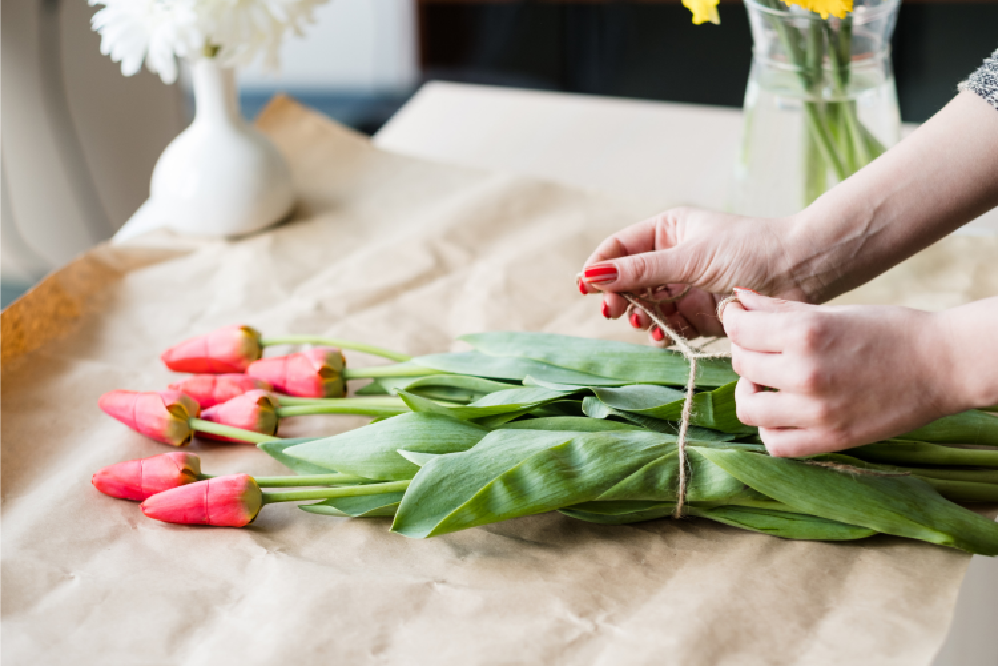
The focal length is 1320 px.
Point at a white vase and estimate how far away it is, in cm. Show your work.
Position in the image: (220, 167)
Edges: (209, 59), (226, 235)
Size in pixels = √((226 - 209)² + (235 - 59)²) = 177 px
Real size ≈ 13.6 cm
Distance = focal length · real size / size in pixels = 1320 · 13.6 / 177 = 101.4 cm
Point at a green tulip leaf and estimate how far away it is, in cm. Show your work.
Position in the image: (602, 358)
Edges: (461, 337), (737, 377)
Size in pixels = √((737 - 461)² + (377 - 337)²) = 279 px
Real size ≈ 15.9 cm
Distance = focal length · real size / size in pixels = 1320 · 15.9 / 279 = 75.2 cm
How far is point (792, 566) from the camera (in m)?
0.677
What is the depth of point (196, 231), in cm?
102.1
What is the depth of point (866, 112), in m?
0.909
